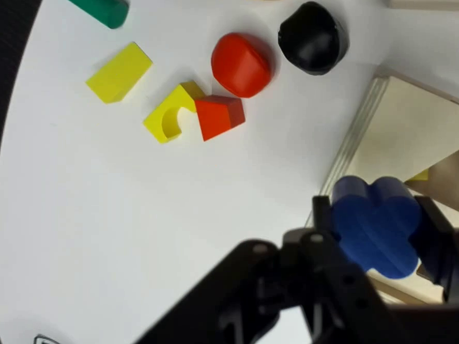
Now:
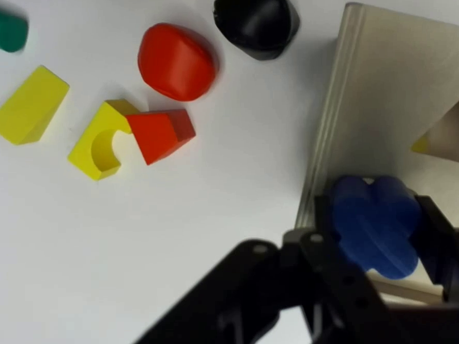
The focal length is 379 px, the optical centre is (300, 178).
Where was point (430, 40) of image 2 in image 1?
[433, 110]
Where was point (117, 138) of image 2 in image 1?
[182, 111]
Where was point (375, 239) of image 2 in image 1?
moved
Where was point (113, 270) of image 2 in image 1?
[161, 214]
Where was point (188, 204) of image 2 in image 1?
[229, 175]
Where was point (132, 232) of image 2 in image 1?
[181, 187]
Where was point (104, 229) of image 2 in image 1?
[159, 180]
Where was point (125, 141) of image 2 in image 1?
[189, 116]
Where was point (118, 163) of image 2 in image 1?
[179, 131]
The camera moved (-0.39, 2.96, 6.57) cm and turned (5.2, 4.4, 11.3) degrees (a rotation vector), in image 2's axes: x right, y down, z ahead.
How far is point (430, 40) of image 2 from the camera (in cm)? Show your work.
Match in image 1: (433, 110)
Lens distortion: small
With the camera's turn undone = (433, 110) rotated by (-5.2, -4.4, -11.3) degrees = (388, 125)
Parallax in y = 125 - 40 = 85 px
Pixels from centre = 125 - 178 = -53 px
Depth = (focal length * move down - pixels from centre * move ahead) / parallax = (379 * 2.96 - (-53) * 6.57) / 85 = (1121.84 - (-348.21)) / 85 = 1470.05 / 85 = 17.3 cm
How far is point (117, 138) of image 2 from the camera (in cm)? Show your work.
Match in image 1: (182, 111)
Lens distortion: small
With the camera's turn undone = (182, 111) rotated by (-5.2, -4.4, -11.3) degrees = (143, 172)
Parallax in y = 172 - 138 = 34 px
Pixels from centre = 172 - 178 = -6 px
Depth = (focal length * move down - pixels from centre * move ahead) / parallax = (379 * 2.96 - (-6) * 6.57) / 34 = (1121.84 - (-39.42)) / 34 = 1161.26 / 34 = 34.2 cm
